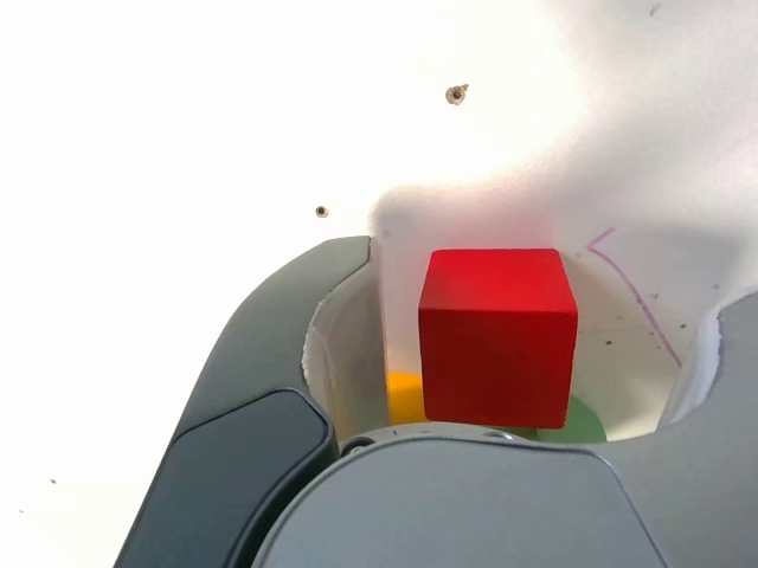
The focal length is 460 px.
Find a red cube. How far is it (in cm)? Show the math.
Pixel: (498, 355)
Opposite edges: (419, 339), (575, 339)
Span in pixels = 575 − 419 = 156 px
Physical span ≈ 4.0 cm
Distance = focal length × physical span ÷ span in pixels = 460 × 4.0 ÷ 156 = 11.8 cm
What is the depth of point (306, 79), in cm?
14.0
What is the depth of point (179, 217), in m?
0.17
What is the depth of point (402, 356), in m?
0.18
